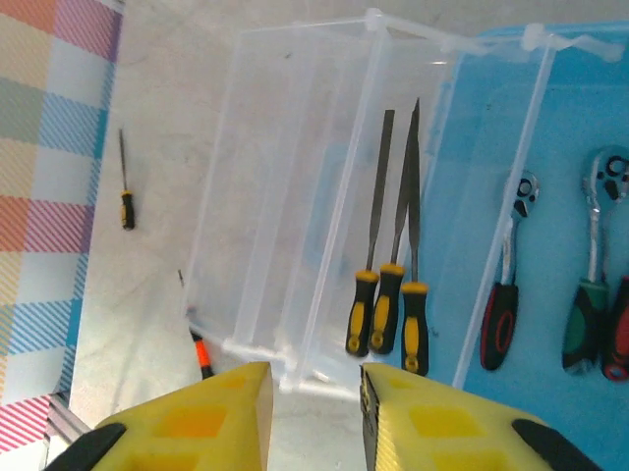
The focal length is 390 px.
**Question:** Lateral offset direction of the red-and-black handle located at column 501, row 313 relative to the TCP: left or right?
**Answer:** Going by the photo, right.

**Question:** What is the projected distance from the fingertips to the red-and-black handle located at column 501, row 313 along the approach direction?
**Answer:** Still 6.1 in.

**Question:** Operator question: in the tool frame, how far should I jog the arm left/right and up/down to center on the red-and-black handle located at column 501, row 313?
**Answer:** Move the gripper 5.3 in to the right and 3.9 in down.

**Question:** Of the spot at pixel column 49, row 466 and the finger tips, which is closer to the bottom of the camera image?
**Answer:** The spot at pixel column 49, row 466 is closer to the bottom edge than the finger tips.

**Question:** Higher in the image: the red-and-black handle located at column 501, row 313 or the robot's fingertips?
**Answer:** The red-and-black handle located at column 501, row 313 is higher in the image.

